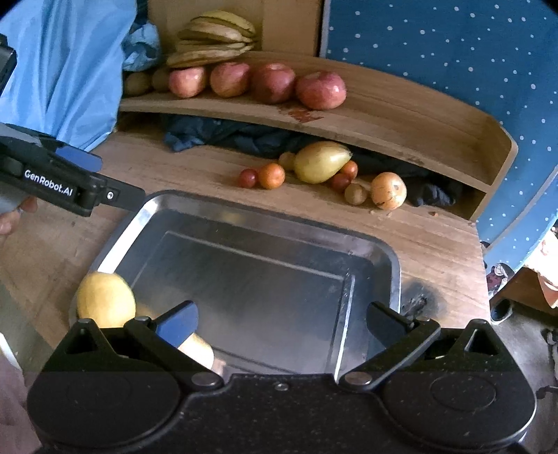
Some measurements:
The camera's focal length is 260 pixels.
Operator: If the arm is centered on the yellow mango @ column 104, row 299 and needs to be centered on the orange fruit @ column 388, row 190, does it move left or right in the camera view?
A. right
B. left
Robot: A.
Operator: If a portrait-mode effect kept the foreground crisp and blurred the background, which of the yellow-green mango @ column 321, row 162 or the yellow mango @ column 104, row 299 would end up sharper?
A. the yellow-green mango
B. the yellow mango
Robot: B.
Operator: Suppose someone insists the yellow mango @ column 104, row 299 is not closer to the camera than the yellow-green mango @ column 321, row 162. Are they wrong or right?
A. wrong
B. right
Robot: A.
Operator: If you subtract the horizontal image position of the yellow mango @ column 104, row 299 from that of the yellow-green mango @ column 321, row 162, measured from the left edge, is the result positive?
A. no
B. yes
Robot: B.
